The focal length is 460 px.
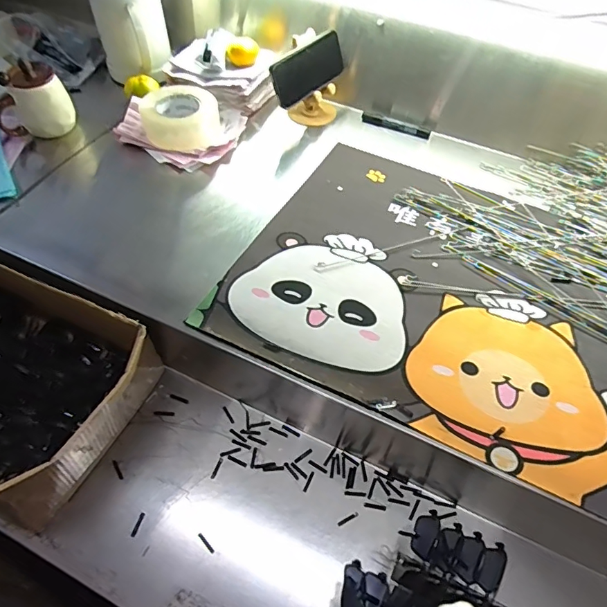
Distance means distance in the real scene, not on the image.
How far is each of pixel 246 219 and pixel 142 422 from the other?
0.351 m

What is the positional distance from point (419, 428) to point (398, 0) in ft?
2.431

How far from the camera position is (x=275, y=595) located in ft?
1.753

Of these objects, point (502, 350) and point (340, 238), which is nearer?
point (502, 350)

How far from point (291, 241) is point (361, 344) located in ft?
0.694

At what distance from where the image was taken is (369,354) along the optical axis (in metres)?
0.592

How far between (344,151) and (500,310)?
1.360ft

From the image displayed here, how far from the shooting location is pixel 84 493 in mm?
617

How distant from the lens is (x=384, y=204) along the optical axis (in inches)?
30.80

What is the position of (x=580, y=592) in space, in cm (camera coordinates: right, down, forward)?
(36.3, 37.9, 56.5)

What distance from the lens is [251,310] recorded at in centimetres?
63.6

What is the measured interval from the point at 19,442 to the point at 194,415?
0.789ft

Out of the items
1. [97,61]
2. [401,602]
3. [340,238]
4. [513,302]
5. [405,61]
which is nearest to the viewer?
[401,602]

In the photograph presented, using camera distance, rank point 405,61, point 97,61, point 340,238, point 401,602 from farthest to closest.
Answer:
point 97,61 → point 405,61 → point 340,238 → point 401,602

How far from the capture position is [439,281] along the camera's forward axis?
67.8cm

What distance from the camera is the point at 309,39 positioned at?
2.842 ft

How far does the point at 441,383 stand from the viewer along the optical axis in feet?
1.867

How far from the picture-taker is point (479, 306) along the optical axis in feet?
2.137

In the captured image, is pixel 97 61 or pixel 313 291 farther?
pixel 97 61

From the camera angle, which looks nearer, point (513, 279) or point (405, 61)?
point (513, 279)

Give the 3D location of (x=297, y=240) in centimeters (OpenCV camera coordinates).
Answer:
(-0.9, -9.5, 72.5)

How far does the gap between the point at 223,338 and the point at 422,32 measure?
0.646 meters

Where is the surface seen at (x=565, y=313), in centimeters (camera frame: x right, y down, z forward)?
(37.3, 1.5, 64.2)
